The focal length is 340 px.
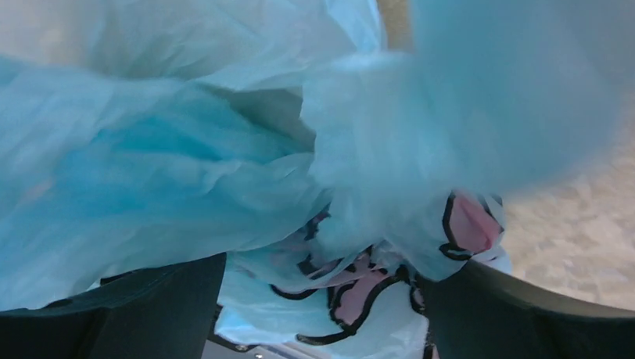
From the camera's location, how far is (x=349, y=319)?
4.92 inches

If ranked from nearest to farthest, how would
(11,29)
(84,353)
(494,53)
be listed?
(84,353) < (494,53) < (11,29)

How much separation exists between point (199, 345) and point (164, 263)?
3.4 cm

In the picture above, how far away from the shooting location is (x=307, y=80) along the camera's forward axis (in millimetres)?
118

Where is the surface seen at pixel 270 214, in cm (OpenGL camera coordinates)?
(-1.6, -1.2, -11.4)

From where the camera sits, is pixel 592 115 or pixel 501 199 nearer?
pixel 592 115

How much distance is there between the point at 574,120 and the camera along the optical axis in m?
0.118

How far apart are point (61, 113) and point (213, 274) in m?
0.078

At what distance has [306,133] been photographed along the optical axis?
0.415 feet

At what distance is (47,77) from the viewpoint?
0.123 meters

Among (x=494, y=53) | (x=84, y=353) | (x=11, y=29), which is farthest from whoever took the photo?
(x=11, y=29)

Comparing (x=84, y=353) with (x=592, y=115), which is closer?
(x=84, y=353)

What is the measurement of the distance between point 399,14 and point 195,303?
0.116 meters

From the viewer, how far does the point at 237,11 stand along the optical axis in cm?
11.6

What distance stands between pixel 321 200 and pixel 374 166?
2.2 centimetres

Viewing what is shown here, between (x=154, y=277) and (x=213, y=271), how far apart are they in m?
0.036

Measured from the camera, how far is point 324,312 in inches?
4.92

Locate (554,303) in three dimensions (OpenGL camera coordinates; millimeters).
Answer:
(49, -26, -69)

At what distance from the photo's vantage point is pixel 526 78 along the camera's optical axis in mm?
111

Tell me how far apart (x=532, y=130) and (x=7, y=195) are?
191 mm

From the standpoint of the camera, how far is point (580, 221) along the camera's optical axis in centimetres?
15.1

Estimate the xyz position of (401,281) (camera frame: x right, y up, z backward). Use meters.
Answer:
(0.031, -0.038, -0.125)

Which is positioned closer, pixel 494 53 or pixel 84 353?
pixel 84 353
